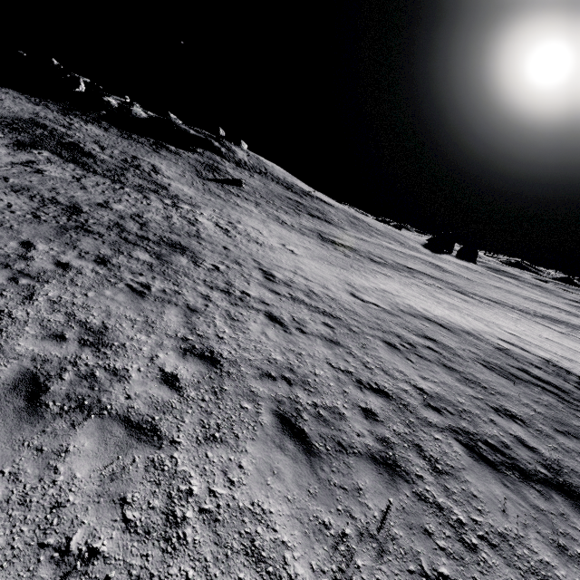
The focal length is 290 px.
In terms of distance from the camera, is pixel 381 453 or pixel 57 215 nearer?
pixel 381 453

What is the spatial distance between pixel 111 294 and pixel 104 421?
4.30 metres

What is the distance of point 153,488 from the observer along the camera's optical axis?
356 cm

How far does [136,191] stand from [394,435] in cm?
2364

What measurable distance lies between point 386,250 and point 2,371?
130ft

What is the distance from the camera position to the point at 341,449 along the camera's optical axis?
16.7ft

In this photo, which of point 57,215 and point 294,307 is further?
point 57,215

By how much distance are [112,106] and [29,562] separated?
6970 centimetres

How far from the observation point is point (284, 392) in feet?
19.6

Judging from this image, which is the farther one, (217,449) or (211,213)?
(211,213)

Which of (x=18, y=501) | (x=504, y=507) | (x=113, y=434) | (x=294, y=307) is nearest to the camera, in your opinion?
(x=18, y=501)

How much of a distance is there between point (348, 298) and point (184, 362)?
370 inches

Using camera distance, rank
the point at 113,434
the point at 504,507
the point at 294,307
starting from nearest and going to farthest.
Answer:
the point at 113,434 → the point at 504,507 → the point at 294,307

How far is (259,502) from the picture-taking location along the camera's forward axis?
12.5ft

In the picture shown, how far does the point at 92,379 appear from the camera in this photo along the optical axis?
15.8 feet

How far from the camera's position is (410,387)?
7656 mm

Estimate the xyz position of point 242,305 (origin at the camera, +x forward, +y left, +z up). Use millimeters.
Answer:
(9367, 1537, -512)

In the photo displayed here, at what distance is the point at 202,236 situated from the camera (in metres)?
16.3

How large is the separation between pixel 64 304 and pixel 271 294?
20.7 ft

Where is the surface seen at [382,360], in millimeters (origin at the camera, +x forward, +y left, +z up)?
(8672, -2778, -2100)

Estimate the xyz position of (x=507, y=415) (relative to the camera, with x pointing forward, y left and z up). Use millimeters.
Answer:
(7871, -5916, -3407)

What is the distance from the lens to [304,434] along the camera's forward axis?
5.13m

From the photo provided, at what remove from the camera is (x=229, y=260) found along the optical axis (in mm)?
13773
